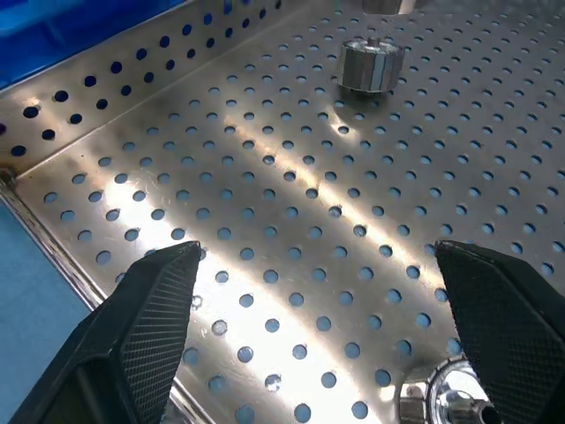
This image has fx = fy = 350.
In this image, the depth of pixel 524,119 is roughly 22.3 centimeters.
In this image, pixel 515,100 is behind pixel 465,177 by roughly 3.6 centimeters.
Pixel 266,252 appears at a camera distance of 16.7 centimeters.
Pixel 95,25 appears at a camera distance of 16.8 centimeters.
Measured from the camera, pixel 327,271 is 16.3 centimeters away.
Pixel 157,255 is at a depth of 8.6 centimeters.
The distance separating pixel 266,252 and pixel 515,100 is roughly 20.2 centimeters.
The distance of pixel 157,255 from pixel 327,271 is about 9.6 centimeters.
